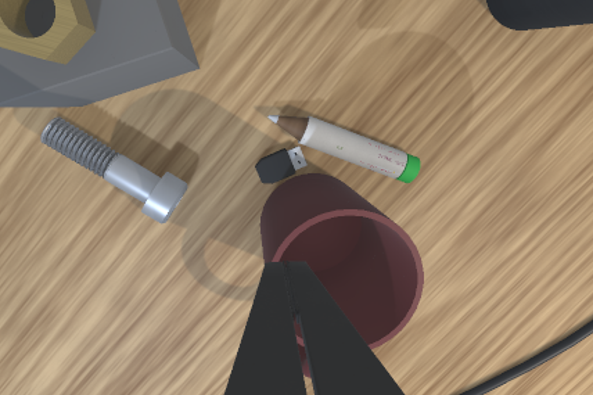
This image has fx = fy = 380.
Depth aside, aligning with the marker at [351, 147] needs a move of 0.05 m right and 0.04 m up.
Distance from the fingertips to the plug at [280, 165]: 0.11 m.
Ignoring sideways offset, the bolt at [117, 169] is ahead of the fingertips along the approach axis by 0.09 m.
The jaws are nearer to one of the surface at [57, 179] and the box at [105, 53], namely the box at [105, 53].
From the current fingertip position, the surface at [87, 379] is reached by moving 0.14 m left, 0.14 m down and 0.11 m forward.
